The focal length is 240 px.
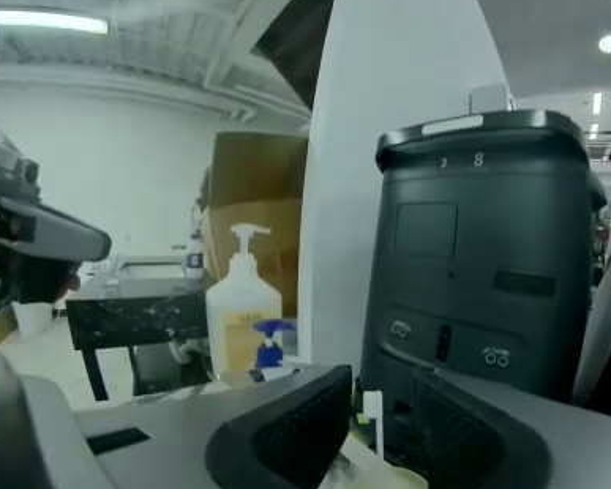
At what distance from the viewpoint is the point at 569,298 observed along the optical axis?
0.795ft

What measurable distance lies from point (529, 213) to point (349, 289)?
629 mm

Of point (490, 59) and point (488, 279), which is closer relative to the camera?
point (488, 279)

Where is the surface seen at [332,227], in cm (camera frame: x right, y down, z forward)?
(8.4, -5.3, 76.9)

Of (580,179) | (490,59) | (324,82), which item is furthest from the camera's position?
(490,59)

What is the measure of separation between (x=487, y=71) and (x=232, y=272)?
8.143ft

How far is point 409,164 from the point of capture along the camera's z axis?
0.524 meters

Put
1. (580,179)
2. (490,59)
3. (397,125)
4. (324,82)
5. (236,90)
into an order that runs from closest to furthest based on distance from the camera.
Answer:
(580,179) → (324,82) → (397,125) → (490,59) → (236,90)

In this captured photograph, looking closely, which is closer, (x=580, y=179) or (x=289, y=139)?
(x=580, y=179)

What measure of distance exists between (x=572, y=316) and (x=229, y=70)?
2.974 metres

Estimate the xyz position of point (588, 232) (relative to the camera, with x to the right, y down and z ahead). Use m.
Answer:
(0.504, -0.024, 0.235)

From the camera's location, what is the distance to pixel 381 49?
78.1 cm

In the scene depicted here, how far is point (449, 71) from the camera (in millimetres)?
1058

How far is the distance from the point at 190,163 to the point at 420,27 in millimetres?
2836

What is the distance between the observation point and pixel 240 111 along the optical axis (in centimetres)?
284.0

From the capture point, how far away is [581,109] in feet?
7.419

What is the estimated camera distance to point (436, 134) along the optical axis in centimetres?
40.4

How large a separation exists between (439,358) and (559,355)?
251 mm

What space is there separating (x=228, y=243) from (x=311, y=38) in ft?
5.879

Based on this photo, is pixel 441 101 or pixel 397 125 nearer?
pixel 397 125

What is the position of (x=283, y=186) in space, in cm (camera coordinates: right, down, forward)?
(-8.7, -21.3, 90.6)

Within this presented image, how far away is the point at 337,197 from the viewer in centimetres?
76.5

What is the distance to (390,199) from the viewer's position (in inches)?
22.54
